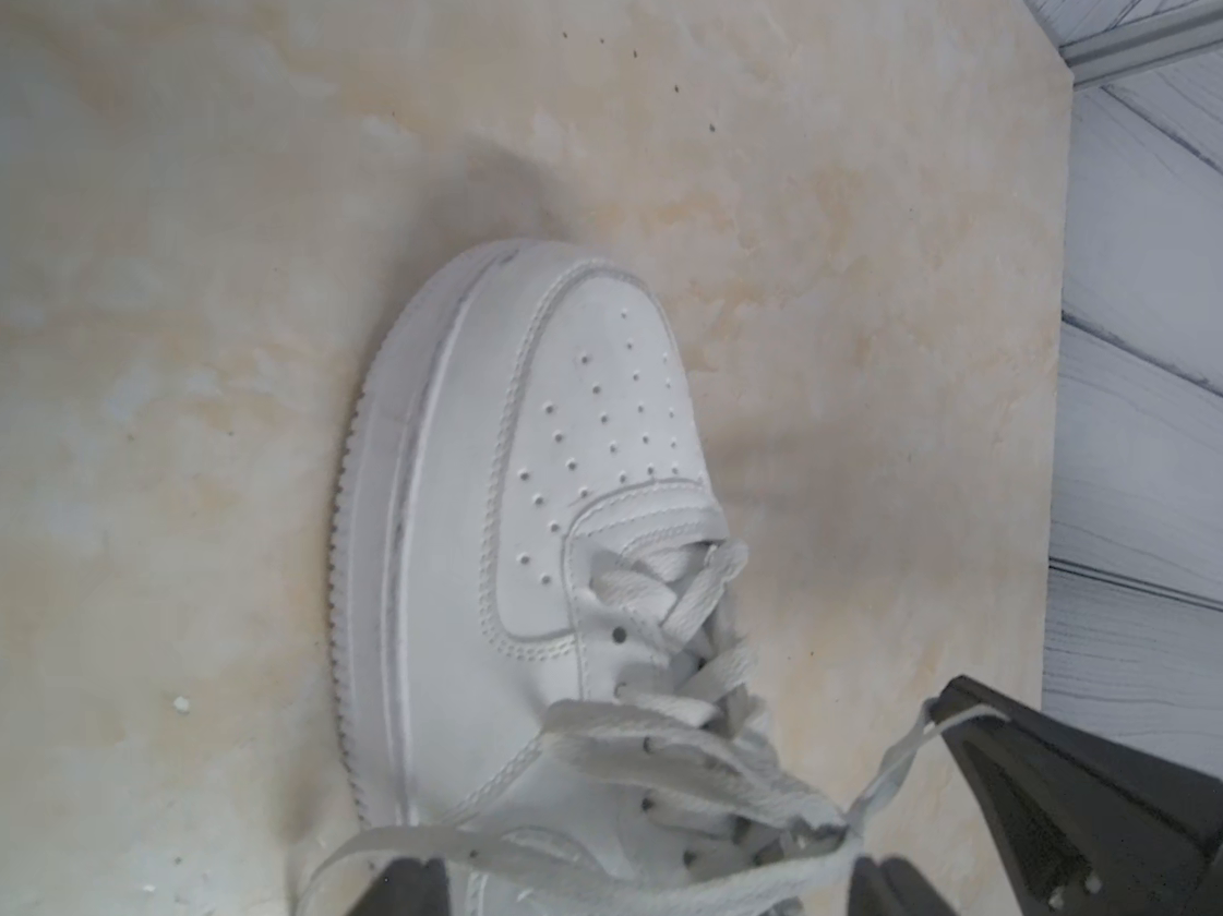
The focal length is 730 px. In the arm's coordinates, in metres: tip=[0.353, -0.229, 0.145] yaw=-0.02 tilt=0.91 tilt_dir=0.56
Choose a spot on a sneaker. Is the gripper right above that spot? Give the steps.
Sneaker: at (554, 506)
Going straight down, the gripper lands at: (258, 672)
Gap right in the picture ~ 0.050 m
Gap up in the picture ~ 0.038 m
Picture right, in the arm's axes = (cos(yaw), sin(yaw)) = (cos(-0.02), sin(-0.02)) = (1.000, -0.020)
Picture up, in the arm's axes = (-sin(yaw), cos(yaw)) = (0.020, 1.000)
Move = gap right * picture right + gap up * picture up = 0.050 * (1.000, -0.020) + 0.038 * (0.020, 1.000) = (0.051, 0.037) m
Target = tip + move = (0.353, -0.229) + (0.051, 0.037) = (0.404, -0.192) m
Length of the move = sqrt(0.051**2 + 0.037**2) = 0.063 m
Lined up (within 0.02 m)? 0.063 >= 0.02, so no
